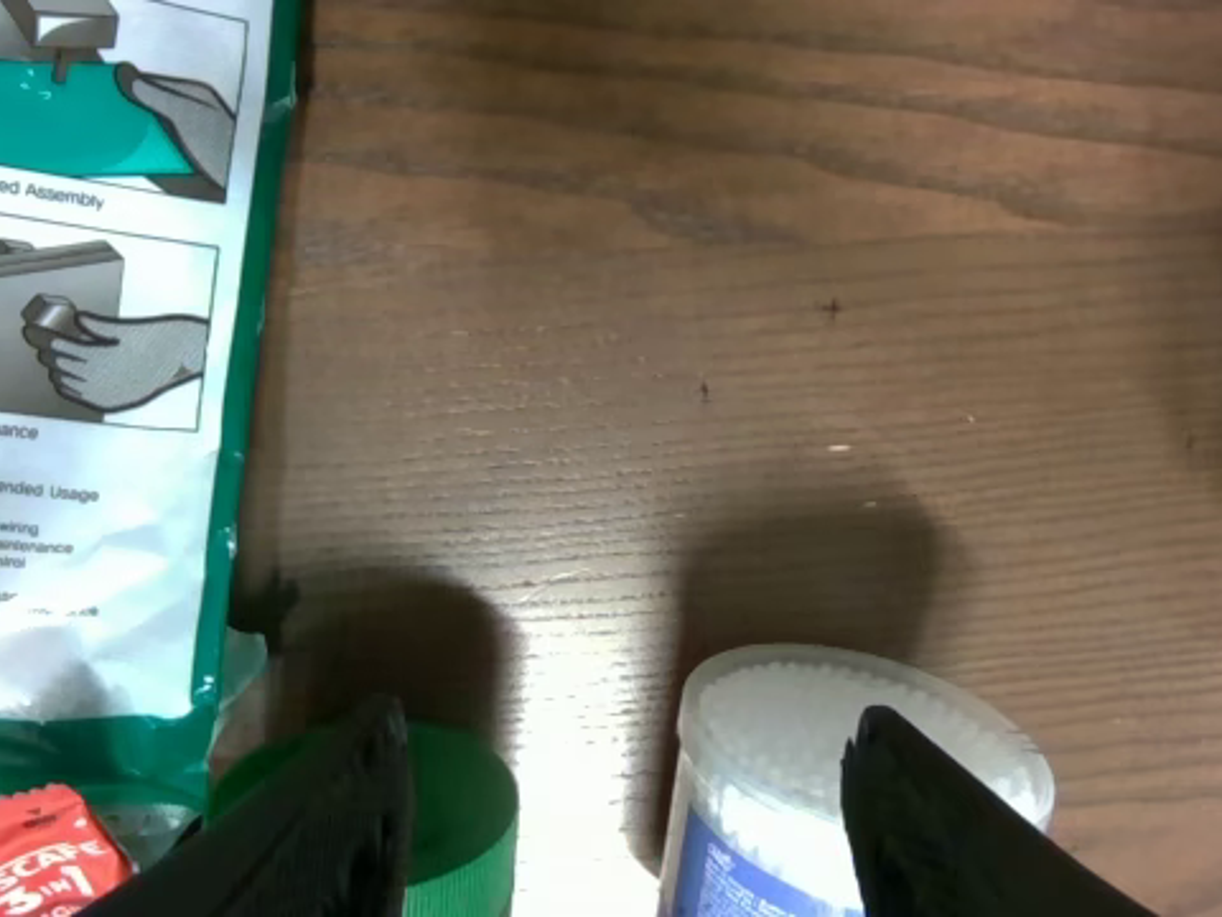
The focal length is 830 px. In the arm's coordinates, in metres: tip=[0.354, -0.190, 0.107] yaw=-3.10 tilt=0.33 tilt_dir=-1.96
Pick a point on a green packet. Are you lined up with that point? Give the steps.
Green packet: at (52, 136)
Spot straight below the gripper: (568, 520)
Gap right in the image ≈ -0.103 m
Gap up in the image ≈ 0.084 m
Image right, in the arm's axes = (cos(yaw), sin(yaw)) = (cos(-3.10), sin(-3.10)) = (-0.999, -0.042)
Image up, in the arm's axes = (-sin(yaw), cos(yaw)) = (0.042, -0.999)
Move = gap right × image right + gap up × image up = -0.103 × (-0.999, -0.042) + 0.084 × (0.042, -0.999) = (0.106, -0.080) m
New position = tip + move = (0.354, -0.190) + (0.106, -0.080) = (0.460, -0.270) m
Length of the move = √(0.106² + (-0.080)²) = 0.133 m
Lined up (within 0.02 m)? 0.133 ≥ 0.02, so no
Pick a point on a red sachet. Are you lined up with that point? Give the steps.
Red sachet: at (16, 854)
Spot straight below the gripper: (568, 520)
Gap right in the image ≈ -0.111 m
Gap up in the image ≈ -0.055 m
Image right, in the arm's axes = (cos(yaw), sin(yaw)) = (cos(-3.10), sin(-3.10)) = (-0.999, -0.042)
Image up, in the arm's axes = (-sin(yaw), cos(yaw)) = (0.042, -0.999)
Move = gap right × image right + gap up × image up = -0.111 × (-0.999, -0.042) + (-0.055) × (0.042, -0.999) = (0.109, 0.060) m
New position = tip + move = (0.354, -0.190) + (0.109, 0.060) = (0.463, -0.130) m
Length of the move = √(0.109² + 0.060²) = 0.124 m
Lined up (within 0.02 m)? 0.124 ≥ 0.02, so no
